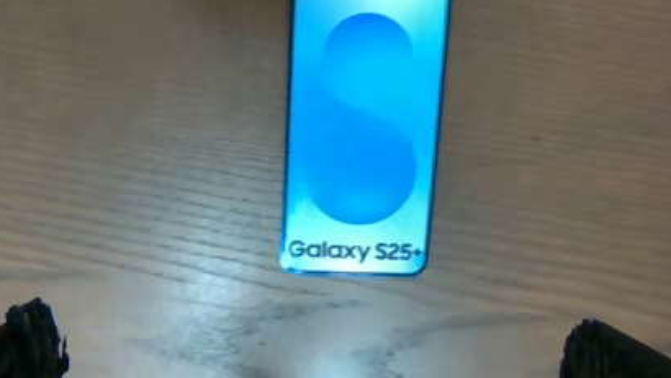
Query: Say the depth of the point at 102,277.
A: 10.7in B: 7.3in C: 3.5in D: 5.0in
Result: A
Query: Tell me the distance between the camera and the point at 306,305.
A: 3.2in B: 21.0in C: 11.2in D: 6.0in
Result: C
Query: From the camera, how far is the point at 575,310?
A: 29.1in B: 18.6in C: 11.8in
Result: C
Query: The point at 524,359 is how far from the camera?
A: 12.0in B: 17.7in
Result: A
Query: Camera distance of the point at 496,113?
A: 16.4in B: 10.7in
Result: B
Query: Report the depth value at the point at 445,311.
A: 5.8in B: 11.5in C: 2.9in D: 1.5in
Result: B
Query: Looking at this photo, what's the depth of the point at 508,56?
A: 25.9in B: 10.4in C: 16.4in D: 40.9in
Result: B
